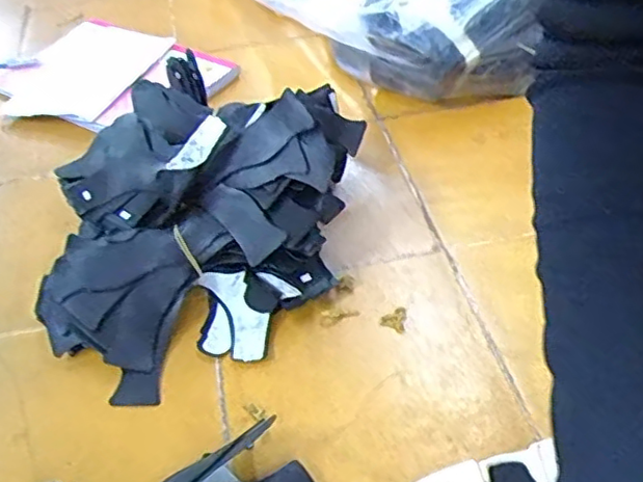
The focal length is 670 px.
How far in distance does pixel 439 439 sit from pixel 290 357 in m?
0.124

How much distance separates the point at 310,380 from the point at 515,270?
0.194 m

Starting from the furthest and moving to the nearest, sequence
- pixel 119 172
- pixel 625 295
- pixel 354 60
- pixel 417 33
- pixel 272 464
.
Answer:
1. pixel 354 60
2. pixel 417 33
3. pixel 119 172
4. pixel 272 464
5. pixel 625 295

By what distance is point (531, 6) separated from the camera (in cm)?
67.0

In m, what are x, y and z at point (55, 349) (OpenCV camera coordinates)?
(-0.202, 0.082, 0.510)

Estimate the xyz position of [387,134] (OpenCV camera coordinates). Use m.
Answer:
(0.069, -0.111, 0.701)

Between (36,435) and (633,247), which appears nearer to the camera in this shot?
(633,247)

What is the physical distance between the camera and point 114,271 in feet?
1.684

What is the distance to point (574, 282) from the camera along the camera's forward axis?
1.008 feet

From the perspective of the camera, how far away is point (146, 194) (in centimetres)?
55.2

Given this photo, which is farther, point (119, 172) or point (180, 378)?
point (119, 172)

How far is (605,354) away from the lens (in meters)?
0.293

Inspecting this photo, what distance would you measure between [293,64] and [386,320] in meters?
0.442

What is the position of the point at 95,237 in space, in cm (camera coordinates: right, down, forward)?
(-18.4, -0.3, 54.5)

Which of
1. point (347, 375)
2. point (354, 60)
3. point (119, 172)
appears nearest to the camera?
point (347, 375)

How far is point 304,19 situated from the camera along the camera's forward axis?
83.7 centimetres

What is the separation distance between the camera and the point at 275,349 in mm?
504

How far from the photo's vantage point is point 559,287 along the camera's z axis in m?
0.309

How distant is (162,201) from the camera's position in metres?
0.549

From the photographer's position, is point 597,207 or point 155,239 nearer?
point 597,207

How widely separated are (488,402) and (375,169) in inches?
10.64

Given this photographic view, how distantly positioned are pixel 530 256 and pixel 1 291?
17.64 inches

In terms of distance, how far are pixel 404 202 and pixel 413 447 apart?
24.8 cm
